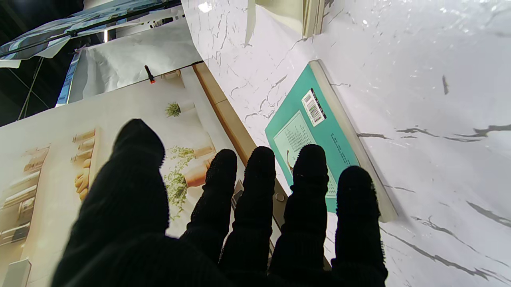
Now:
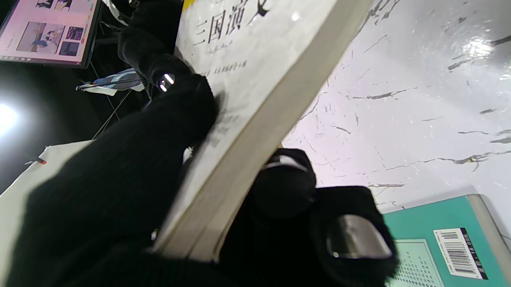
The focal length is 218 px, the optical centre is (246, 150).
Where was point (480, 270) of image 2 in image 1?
[323, 113]
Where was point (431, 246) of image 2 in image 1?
[302, 113]
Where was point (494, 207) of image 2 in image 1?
[323, 65]
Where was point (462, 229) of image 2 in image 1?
[311, 89]
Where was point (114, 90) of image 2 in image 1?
[17, 60]
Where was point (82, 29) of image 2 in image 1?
out of view
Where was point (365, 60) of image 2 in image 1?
out of view
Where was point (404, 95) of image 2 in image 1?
out of view
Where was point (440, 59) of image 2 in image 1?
out of view
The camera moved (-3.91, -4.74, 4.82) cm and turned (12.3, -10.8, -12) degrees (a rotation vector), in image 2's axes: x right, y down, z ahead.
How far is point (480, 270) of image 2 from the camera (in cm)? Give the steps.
Match in image 1: (323, 113)
Lens distortion: too large to triangulate
Estimated depth ≈ 12.9 cm
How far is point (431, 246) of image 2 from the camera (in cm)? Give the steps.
Match in image 1: (302, 113)
Lens distortion: small
Corrected for the turn = (302, 113) rotated by (-12.3, 10.8, 12) degrees = (350, 177)
Shift in x = 350 − 431 = -81 px
Pixels from centre = 350 − 246 = 104 px
Depth = (focal length × move right − pixels from centre × move ahead) ÷ shift = (218 × (-3.91) − 104 × 4.82) ÷ (-81) = (-852.38 − 501.28) ÷ (-81) = -1353.66 ÷ (-81) = 16.7 cm
